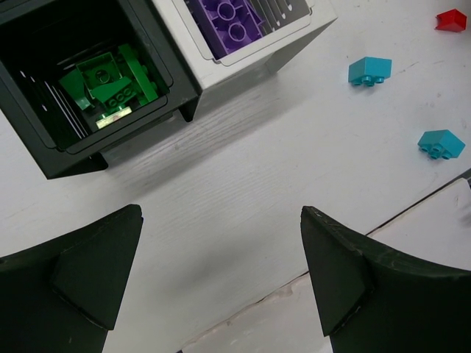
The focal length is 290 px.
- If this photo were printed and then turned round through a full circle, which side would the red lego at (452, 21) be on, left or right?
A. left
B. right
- B
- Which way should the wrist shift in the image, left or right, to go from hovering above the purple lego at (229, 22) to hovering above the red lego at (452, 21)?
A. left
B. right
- B
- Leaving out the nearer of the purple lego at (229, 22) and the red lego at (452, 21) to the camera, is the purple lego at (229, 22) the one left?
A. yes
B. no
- B
